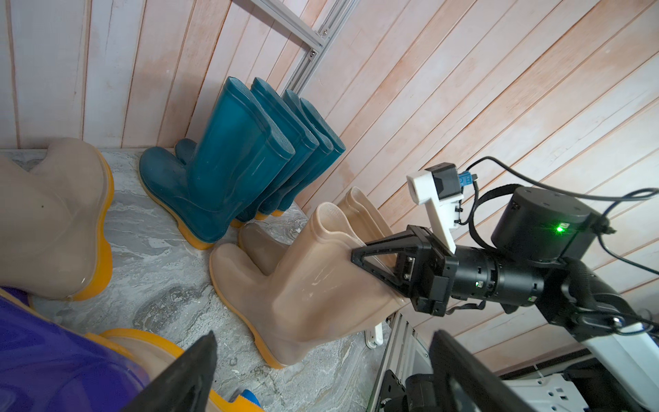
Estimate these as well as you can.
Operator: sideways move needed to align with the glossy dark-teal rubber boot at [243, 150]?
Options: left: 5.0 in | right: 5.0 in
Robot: left: 5.0 in
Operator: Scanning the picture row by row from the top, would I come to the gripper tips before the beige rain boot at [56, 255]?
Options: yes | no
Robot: no
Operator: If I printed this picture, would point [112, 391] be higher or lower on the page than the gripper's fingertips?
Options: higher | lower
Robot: lower
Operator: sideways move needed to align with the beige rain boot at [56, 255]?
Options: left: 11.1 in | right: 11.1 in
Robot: left: 11.1 in
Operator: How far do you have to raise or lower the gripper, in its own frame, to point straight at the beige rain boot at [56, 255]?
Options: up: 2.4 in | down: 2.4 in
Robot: down: 2.4 in
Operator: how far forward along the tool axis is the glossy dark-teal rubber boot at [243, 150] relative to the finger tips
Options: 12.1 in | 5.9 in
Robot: 12.1 in
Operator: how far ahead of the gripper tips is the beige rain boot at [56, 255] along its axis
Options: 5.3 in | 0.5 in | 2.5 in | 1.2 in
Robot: 5.3 in
